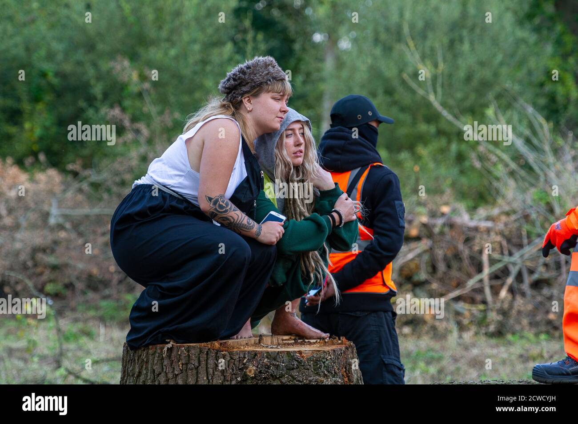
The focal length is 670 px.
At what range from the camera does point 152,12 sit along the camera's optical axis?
52.0 ft

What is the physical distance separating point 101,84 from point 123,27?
4.98 ft

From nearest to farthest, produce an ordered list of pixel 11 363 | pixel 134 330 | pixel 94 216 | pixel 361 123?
1. pixel 134 330
2. pixel 361 123
3. pixel 11 363
4. pixel 94 216

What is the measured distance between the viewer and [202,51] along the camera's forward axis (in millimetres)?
15508

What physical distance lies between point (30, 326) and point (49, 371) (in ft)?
8.39

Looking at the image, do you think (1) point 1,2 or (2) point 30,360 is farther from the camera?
(1) point 1,2

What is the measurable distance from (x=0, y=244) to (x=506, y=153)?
28.4 ft

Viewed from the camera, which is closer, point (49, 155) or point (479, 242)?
point (479, 242)

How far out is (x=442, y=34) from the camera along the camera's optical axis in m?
17.5

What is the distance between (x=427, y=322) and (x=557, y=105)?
837 cm

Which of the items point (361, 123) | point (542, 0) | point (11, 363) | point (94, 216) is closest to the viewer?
point (361, 123)

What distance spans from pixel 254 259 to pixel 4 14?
16244 millimetres

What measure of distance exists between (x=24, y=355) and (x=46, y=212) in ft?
10.5

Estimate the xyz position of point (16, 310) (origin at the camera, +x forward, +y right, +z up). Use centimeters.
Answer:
(895, -365, -132)

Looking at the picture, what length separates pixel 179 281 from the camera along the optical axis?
3.32 metres

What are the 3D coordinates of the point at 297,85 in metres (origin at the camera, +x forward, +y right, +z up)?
(17.47, 0.22, 3.32)

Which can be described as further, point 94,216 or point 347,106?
point 94,216

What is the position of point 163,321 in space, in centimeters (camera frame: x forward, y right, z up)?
(337, -63, -55)

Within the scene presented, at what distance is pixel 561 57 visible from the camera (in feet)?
49.1

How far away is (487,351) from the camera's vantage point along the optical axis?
7.50m

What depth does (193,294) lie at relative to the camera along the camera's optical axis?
10.8 feet

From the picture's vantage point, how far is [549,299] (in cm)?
836

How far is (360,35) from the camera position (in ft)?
60.0
